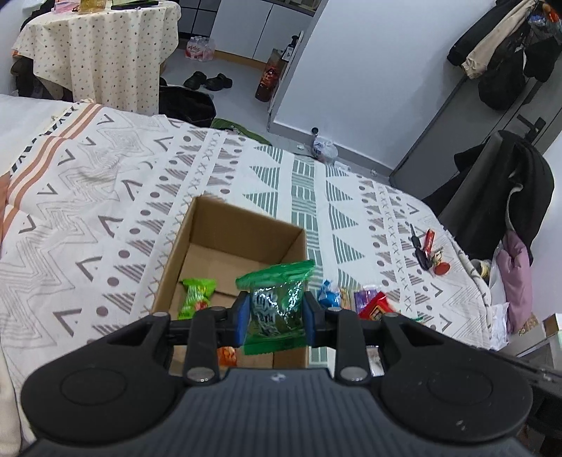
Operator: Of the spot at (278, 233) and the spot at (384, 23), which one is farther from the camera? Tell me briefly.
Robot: My answer is the spot at (384, 23).
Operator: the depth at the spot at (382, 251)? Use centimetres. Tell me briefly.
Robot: About 53.8 centimeters.
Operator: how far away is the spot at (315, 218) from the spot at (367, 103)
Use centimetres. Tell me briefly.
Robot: About 124.4 centimeters apart.
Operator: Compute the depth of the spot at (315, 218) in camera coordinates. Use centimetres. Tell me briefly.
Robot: Maybe 53.5 centimeters.
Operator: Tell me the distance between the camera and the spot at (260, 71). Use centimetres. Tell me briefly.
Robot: Around 224.1 centimeters.
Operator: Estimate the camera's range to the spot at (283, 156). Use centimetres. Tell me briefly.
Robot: 63.0 centimeters from the camera.
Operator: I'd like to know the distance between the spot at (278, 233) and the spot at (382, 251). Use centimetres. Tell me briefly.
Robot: roughly 28.8 centimeters
